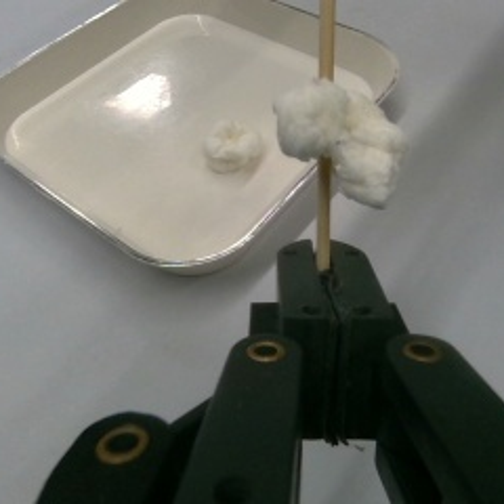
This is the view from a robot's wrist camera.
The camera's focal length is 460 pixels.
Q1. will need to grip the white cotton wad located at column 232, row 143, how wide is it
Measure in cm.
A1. 2.4 centimeters

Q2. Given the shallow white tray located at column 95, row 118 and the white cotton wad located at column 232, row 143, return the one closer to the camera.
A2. The white cotton wad

